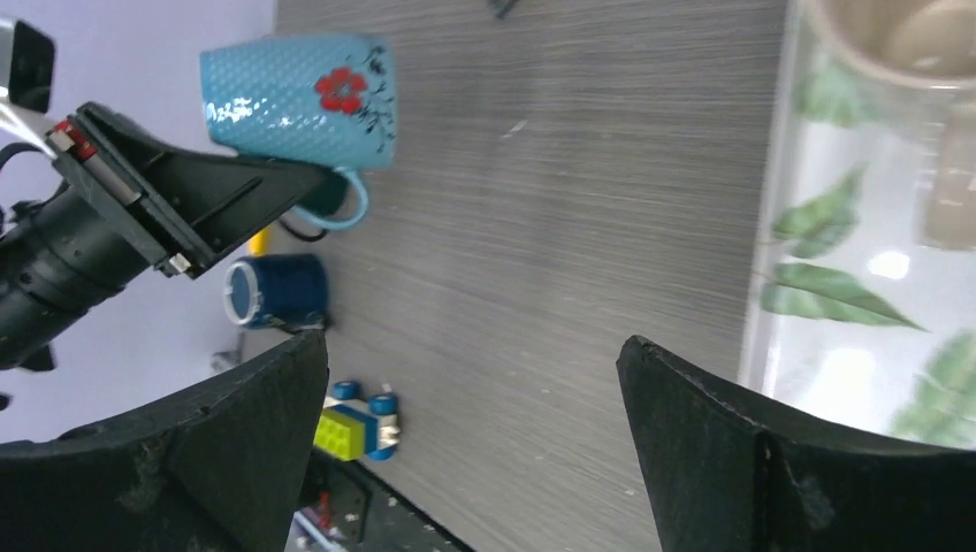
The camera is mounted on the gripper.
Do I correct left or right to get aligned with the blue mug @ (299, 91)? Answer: left
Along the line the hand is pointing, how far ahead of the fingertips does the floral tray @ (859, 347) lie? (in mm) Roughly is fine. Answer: about 60 millimeters
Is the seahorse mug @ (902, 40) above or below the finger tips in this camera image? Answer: above
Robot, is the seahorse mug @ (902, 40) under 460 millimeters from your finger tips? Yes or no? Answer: yes
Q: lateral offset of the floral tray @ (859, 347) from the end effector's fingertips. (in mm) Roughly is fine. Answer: right: 205 millimeters
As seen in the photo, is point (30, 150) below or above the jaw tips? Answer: above
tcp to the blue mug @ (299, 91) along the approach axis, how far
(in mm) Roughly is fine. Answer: about 176 millimeters
